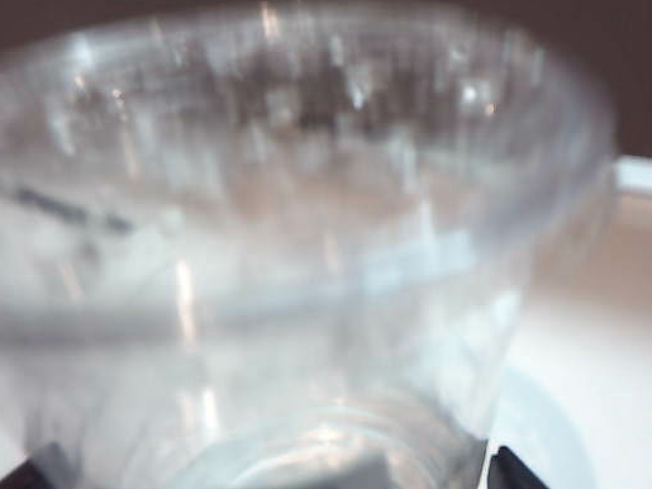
I'd like the distance from the camera to the spot at [115, 275]. Roughly is fine. About 27 centimeters
From the camera, how far is the cup at [277, 256]? Roughly is fine. About 27 centimeters
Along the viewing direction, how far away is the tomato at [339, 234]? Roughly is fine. I can't spot any tomato.
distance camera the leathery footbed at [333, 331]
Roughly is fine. I don't see the leathery footbed anywhere in the frame.
What's the depth to the spot at [558, 0]? Roughly is fine. About 24 centimeters
